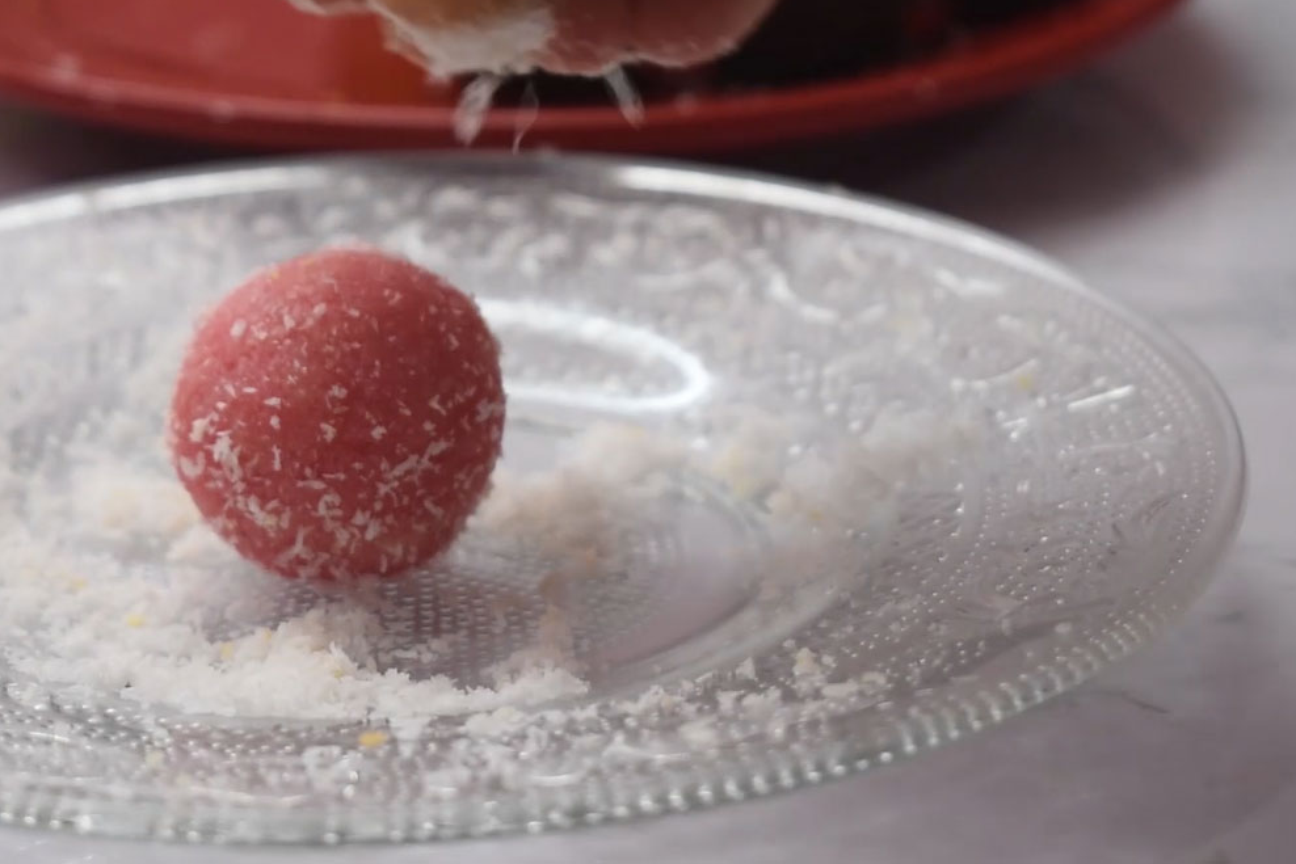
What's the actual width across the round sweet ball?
Approx. 3.5cm
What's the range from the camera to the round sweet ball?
Approx. 31.6cm
